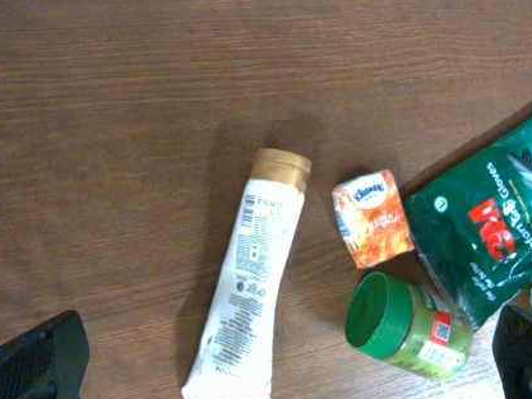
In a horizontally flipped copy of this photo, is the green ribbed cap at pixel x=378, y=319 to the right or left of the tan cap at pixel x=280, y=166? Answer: Left
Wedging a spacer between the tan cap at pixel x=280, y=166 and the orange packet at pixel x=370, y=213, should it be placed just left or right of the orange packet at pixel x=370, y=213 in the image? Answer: Left
